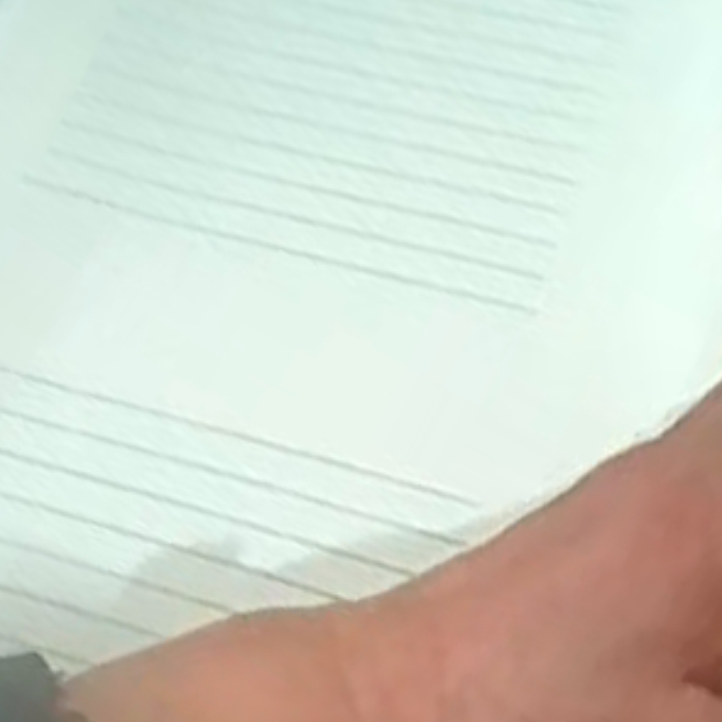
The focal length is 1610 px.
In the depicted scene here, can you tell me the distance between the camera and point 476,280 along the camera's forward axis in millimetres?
413

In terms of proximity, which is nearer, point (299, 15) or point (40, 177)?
point (40, 177)

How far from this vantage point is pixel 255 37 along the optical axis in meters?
0.454

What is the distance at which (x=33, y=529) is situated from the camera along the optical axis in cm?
36.6

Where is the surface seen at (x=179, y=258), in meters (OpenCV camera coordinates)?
(-0.046, -0.026, 0.410)

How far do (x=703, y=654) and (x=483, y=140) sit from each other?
182 mm

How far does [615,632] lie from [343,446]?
0.352 ft

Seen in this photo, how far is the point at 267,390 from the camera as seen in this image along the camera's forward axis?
1.288 feet

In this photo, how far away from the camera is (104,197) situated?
0.415 m

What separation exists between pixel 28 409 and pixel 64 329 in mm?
24

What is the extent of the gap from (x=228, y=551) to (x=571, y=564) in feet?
0.302

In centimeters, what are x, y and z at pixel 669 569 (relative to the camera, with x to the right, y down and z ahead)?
(5.5, 3.8, 29.8)

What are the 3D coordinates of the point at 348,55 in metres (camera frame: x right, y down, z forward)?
(-0.004, -0.086, 0.453)

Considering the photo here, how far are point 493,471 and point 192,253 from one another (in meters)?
0.096

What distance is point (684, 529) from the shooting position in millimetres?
301

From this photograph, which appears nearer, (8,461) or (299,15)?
(8,461)

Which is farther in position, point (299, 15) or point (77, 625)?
point (299, 15)

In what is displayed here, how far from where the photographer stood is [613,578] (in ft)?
0.978

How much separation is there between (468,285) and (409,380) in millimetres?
33

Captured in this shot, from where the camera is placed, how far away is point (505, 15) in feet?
1.514

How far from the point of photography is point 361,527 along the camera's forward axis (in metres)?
0.364

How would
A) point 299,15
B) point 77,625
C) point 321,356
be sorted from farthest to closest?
point 299,15, point 321,356, point 77,625

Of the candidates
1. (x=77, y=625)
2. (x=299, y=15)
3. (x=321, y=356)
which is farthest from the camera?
(x=299, y=15)
